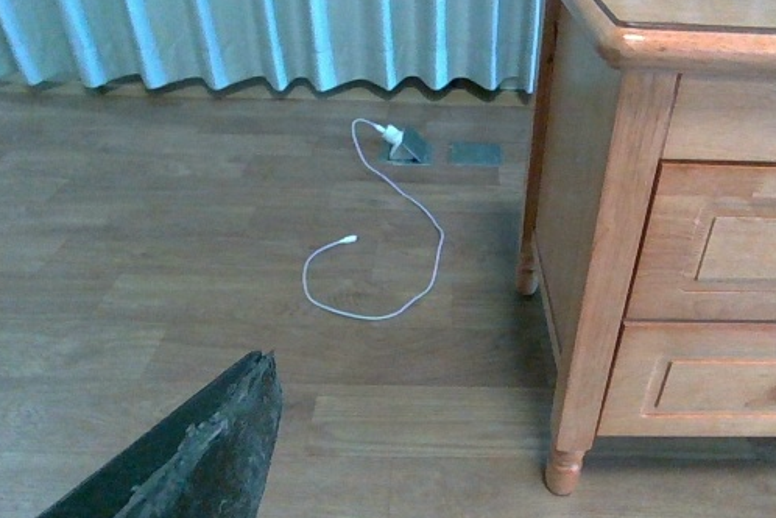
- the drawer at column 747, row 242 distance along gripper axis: 34cm.
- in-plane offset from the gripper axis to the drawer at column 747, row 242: Right 21cm, down 17cm.
